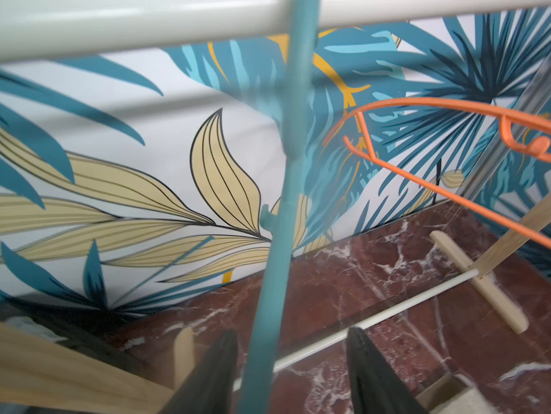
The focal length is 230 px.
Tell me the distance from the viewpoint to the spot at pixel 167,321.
45.6cm
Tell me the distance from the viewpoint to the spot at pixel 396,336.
41.1cm
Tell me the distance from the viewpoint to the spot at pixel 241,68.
25.6cm
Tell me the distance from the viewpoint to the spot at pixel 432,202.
62.6cm
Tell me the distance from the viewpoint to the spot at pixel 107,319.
43.8cm
